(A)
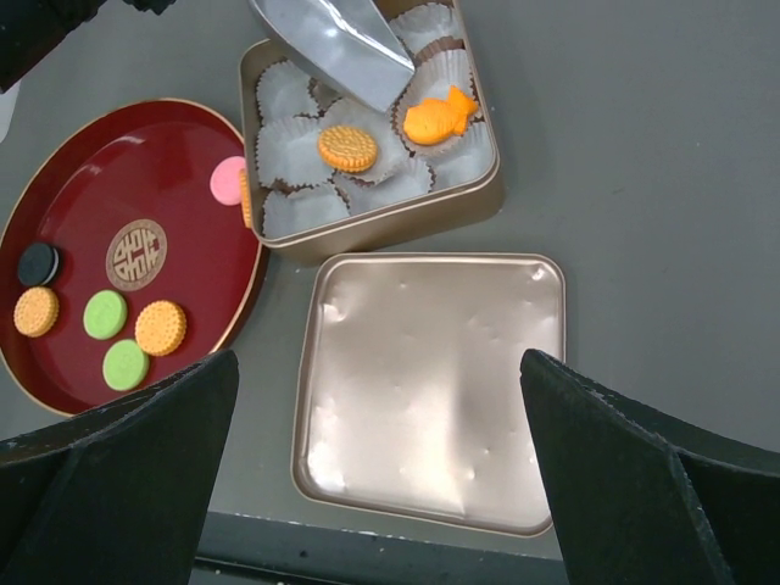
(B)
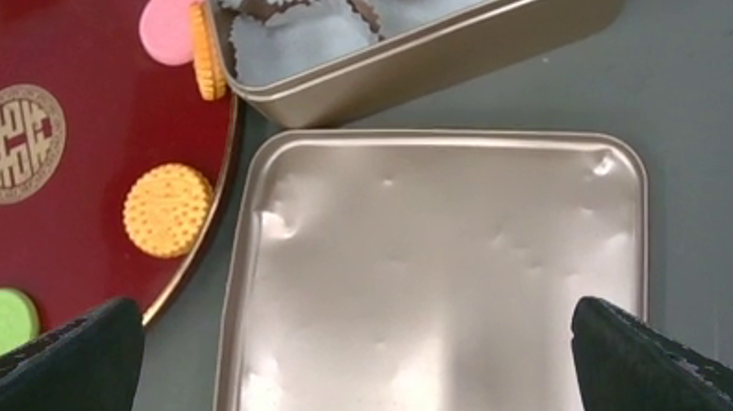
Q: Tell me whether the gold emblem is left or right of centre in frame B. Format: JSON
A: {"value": "left"}
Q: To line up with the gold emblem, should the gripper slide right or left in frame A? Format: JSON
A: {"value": "left"}
